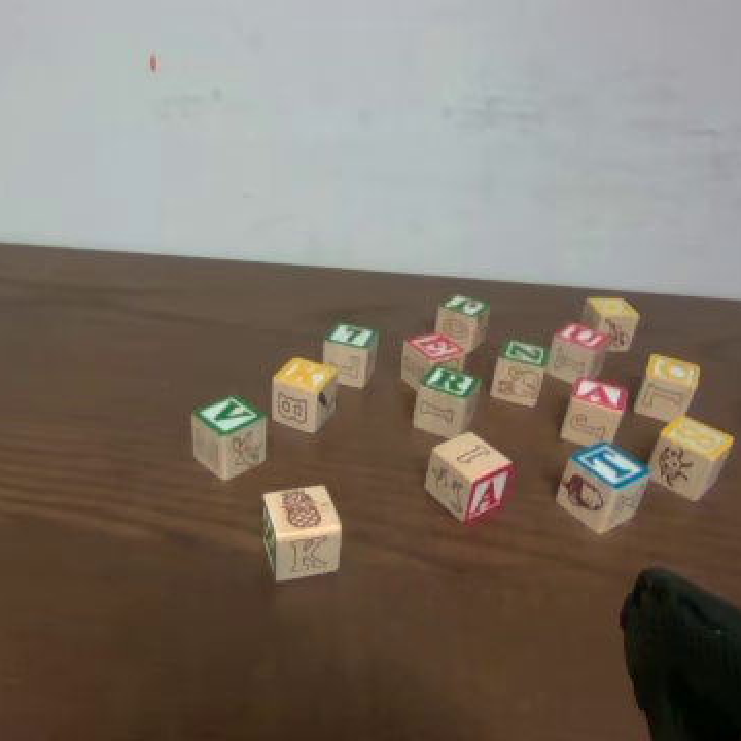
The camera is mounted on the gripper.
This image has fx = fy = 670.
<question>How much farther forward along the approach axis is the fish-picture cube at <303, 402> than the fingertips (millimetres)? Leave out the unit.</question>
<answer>273</answer>
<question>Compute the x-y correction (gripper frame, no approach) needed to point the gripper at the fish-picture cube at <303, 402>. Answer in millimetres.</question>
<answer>right: 4, down: 116</answer>
